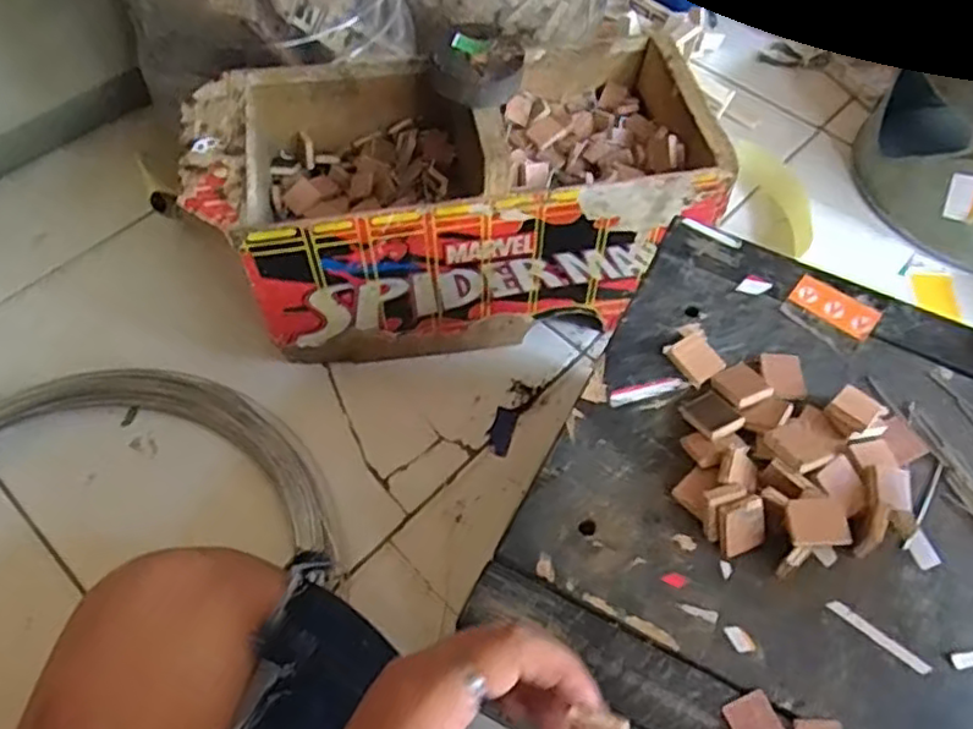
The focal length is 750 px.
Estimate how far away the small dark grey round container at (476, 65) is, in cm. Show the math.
Opposite edges: (428, 60), (524, 60)
Real size ≈ 6.4 cm
Size in pixels = 524 - 428 = 96 px
Depth = focal length * real size / size in pixels = 750 * 6.4 / 96 = 50.0 cm
